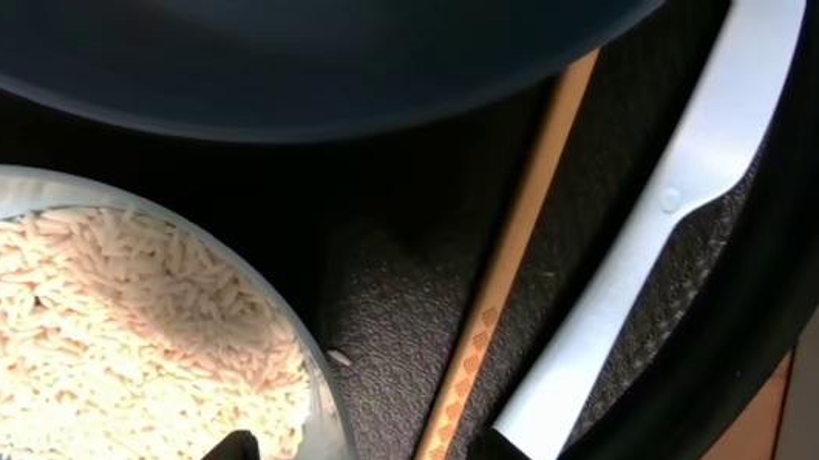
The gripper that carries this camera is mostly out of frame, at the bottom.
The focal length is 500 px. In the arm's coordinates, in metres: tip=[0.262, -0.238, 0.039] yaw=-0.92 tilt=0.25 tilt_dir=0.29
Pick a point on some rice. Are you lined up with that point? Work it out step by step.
Rice: pixel (98, 340)
Spot straight below the gripper: (347, 367)
Gap right in the image ≈ -0.061 m
Gap up in the image ≈ 0.012 m
Image right, in the arm's axes = (cos(yaw), sin(yaw)) = (cos(-0.92), sin(-0.92)) = (0.606, -0.796)
Image up, in the arm's axes = (-sin(yaw), cos(yaw)) = (0.796, 0.606)
Move = gap right × image right + gap up × image up = -0.061 × (0.606, -0.796) + 0.012 × (0.796, 0.606) = (-0.027, 0.056) m
Goal = tip + move = (0.262, -0.238) + (-0.027, 0.056) = (0.235, -0.182) m
Distance to move = √((-0.027)² + 0.056²) = 0.062 m
Lined up (within 0.02 m)? 0.062 ≥ 0.02, so no
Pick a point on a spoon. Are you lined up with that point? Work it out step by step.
Spoon: pixel (655, 233)
Spot straight below the gripper: (347, 367)
Gap right in the image ≈ 0.078 m
Gap up in the image ≈ 0.037 m
Image right, in the arm's axes = (cos(yaw), sin(yaw)) = (cos(-0.92), sin(-0.92)) = (0.606, -0.796)
Image up, in the arm's axes = (-sin(yaw), cos(yaw)) = (0.796, 0.606)
Move = gap right × image right + gap up × image up = 0.078 × (0.606, -0.796) + 0.037 × (0.796, 0.606) = (0.077, -0.040) m
Goal = tip + move = (0.262, -0.238) + (0.077, -0.040) = (0.339, -0.278) m
Distance to move = √(0.077² + (-0.040)²) = 0.087 m
Lined up (within 0.02 m)? 0.087 ≥ 0.02, so no
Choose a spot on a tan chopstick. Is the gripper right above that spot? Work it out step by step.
Tan chopstick: pixel (495, 309)
Spot straight below the gripper: (347, 367)
Gap right in the image ≈ 0.038 m
Gap up in the image ≈ 0.017 m
Image right, in the arm's axes = (cos(yaw), sin(yaw)) = (cos(-0.92), sin(-0.92)) = (0.606, -0.796)
Image up, in the arm's axes = (-sin(yaw), cos(yaw)) = (0.796, 0.606)
Move = gap right × image right + gap up × image up = 0.038 × (0.606, -0.796) + 0.017 × (0.796, 0.606) = (0.037, -0.020) m
Goal = tip + move = (0.262, -0.238) + (0.037, -0.020) = (0.299, -0.258) m
Distance to move = √(0.037² + (-0.020)²) = 0.042 m
Lined up (within 0.02 m)? 0.042 ≥ 0.02, so no
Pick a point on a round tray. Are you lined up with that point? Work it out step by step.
Round tray: pixel (393, 278)
Spot straight below the gripper: (347, 367)
Gap right in the image ≈ 0.012 m
Gap up in the image ≈ 0.025 m
Image right, in the arm's axes = (cos(yaw), sin(yaw)) = (cos(-0.92), sin(-0.92)) = (0.606, -0.796)
Image up, in the arm's axes = (-sin(yaw), cos(yaw)) = (0.796, 0.606)
Move = gap right × image right + gap up × image up = 0.012 × (0.606, -0.796) + 0.025 × (0.796, 0.606) = (0.027, 0.006) m
Goal = tip + move = (0.262, -0.238) + (0.027, 0.006) = (0.289, -0.232) m
Distance to move = √(0.027² + 0.006²) = 0.028 m
Lined up (within 0.02 m)? 0.028 ≥ 0.02, so no
